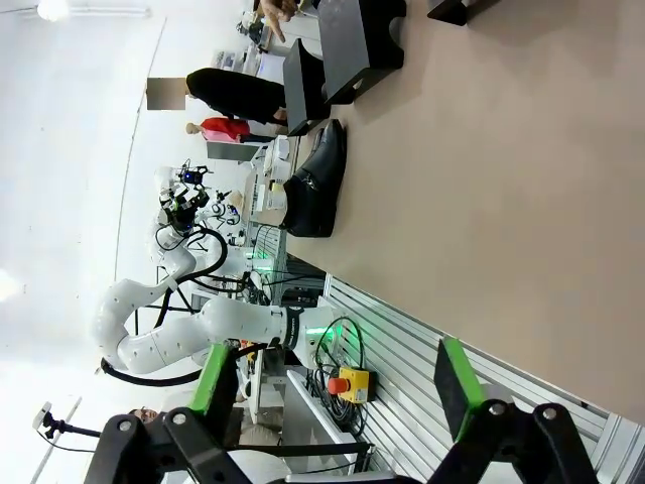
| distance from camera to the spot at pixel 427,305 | 0.43 m |
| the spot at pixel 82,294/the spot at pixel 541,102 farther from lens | the spot at pixel 82,294 |
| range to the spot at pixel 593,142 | 0.22 m |
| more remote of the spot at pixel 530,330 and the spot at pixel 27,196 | the spot at pixel 27,196 |
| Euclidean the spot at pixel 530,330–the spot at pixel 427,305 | 0.16 m |
